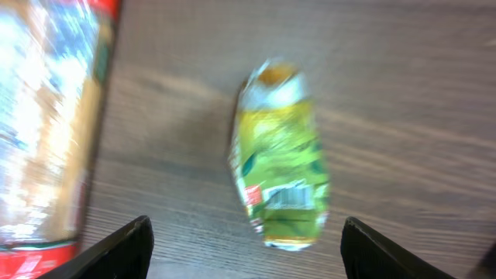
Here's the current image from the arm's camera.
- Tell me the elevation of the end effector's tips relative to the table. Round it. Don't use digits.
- Five inches
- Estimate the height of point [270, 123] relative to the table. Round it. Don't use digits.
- Two inches
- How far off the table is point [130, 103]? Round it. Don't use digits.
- Zero inches
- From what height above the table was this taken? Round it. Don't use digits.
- Nine inches
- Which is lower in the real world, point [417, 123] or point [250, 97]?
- Point [417, 123]
